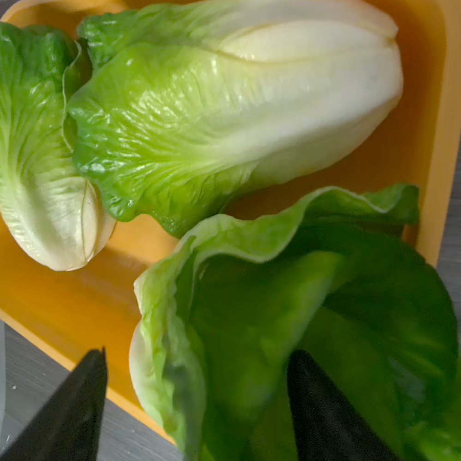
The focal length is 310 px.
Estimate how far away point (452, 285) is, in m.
0.172
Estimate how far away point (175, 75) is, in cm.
15.2
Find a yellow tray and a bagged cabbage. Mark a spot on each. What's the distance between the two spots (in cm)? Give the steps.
Yellow tray: pixel (71, 311), depth ~ 26.4 cm
Bagged cabbage: pixel (238, 89), depth ~ 13.9 cm
Offset across the image ~ 18.8 cm
Depth offset = 26.4 - 13.9 = 12.5 cm
Straight-line distance = sqrt(offset across the image**2 + depth offset**2) = sqrt(18.8**2 + 12.5**2) = 22.6 cm
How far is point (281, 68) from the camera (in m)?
0.136
